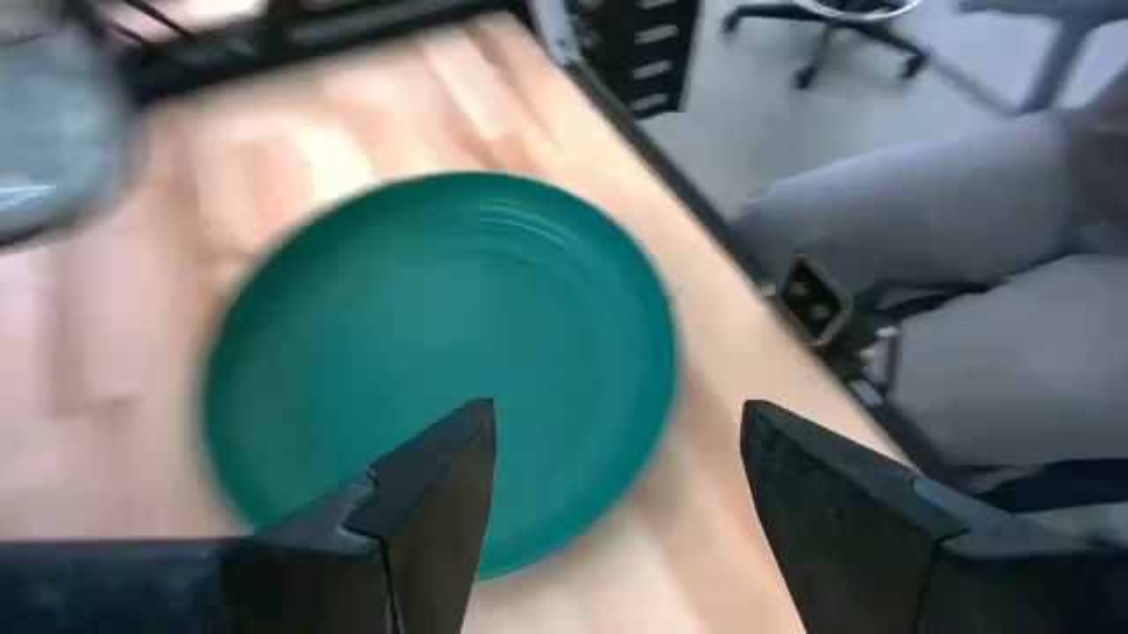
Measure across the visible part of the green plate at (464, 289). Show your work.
Actual span ≈ 24.7 cm
Opposite edges: (225, 315), (666, 414)
Apparent span = √((666 − 225)² + (414 − 315)²) = 452 px
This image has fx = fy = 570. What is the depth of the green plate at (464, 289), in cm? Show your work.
Distance = focal length × actual span ÷ apparent span = 570 × 24.7 ÷ 452 = 31.1 cm
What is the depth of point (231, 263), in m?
0.38
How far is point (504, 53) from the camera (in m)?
0.51
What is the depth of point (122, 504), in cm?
28.8
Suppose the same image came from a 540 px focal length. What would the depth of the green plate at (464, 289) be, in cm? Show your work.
Distance = focal length × actual span ÷ apparent span = 540 × 24.7 ÷ 452 = 29.5 cm
